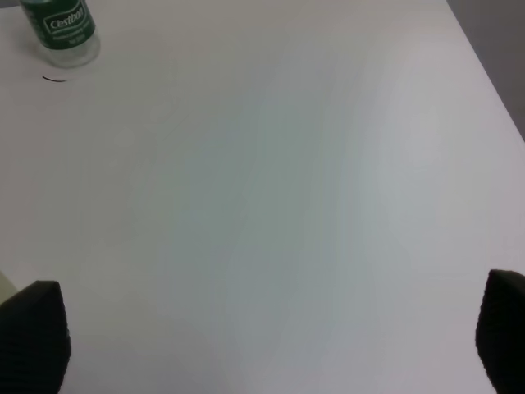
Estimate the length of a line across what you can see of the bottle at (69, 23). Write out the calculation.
True size ≈ 5.4 cm
Endpoints: (37, 39), (91, 14)
Size in pixels = √((91 − 37)² + (39 − 14)²) = 60 px
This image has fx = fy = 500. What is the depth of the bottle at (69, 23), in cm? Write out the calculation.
Depth = focal length × true size ÷ size in pixels = 500 × 5.4 ÷ 60 = 45.0 cm
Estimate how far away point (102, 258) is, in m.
0.363
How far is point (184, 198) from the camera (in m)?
0.398
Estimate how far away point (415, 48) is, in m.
0.527
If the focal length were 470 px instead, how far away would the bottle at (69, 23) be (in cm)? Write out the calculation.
Depth = focal length × true size ÷ size in pixels = 470 × 5.4 ÷ 60 = 42.3 cm
